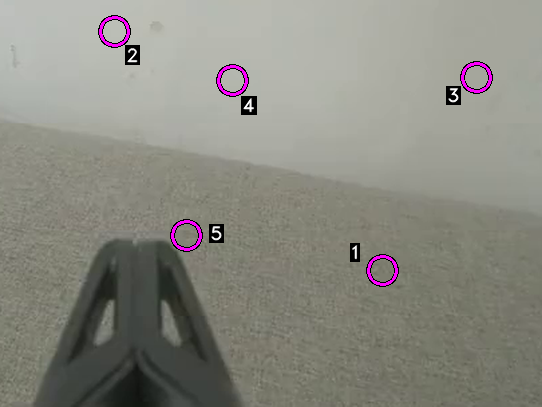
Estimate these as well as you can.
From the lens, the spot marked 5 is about 14.2 in away.
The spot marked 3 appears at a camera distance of 20.9 in.
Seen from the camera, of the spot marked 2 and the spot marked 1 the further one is the spot marked 2.
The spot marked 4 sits 21.4 in from the camera.
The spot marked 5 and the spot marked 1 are 4.2 in apart.
